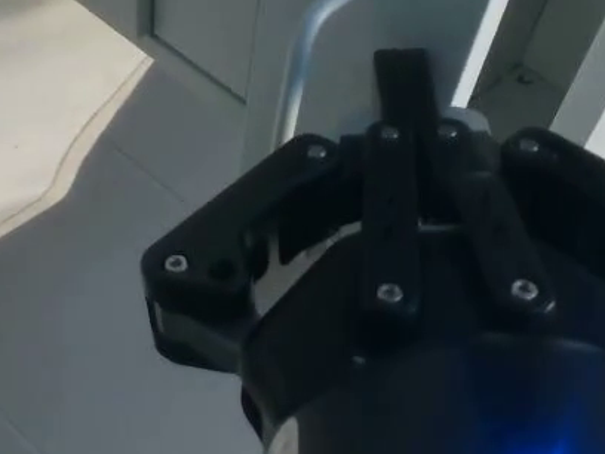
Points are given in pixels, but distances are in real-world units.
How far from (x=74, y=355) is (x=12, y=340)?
0.098m

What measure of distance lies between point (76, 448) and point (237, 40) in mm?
910

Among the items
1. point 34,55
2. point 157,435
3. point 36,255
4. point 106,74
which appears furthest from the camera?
point 36,255

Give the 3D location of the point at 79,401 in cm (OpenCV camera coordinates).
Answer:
(-31.2, 24.4, 126.1)

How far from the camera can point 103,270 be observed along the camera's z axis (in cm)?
133.9

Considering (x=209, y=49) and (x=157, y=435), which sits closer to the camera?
(x=209, y=49)

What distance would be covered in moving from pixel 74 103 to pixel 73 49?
0.049 m

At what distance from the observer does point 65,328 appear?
1308 millimetres

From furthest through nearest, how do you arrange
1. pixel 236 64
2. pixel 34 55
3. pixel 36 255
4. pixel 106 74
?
pixel 36 255, pixel 106 74, pixel 34 55, pixel 236 64

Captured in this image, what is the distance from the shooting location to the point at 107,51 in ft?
2.121

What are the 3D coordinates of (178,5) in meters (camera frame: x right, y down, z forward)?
(-0.067, -0.119, 0.484)

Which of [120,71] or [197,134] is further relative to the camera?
[197,134]

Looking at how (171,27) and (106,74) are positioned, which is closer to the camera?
(171,27)

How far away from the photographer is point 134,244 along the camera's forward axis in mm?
1352

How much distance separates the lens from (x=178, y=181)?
1388 mm

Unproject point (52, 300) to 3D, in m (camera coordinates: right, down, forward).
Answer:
(-0.369, 0.108, 1.327)

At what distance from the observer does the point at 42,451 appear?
123.5 cm

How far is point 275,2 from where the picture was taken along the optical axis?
1.353ft

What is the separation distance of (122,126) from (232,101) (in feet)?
3.222

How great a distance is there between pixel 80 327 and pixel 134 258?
12.6 centimetres

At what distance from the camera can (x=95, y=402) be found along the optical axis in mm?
1258

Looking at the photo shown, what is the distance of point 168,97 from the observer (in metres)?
1.455

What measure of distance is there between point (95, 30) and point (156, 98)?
84.1cm
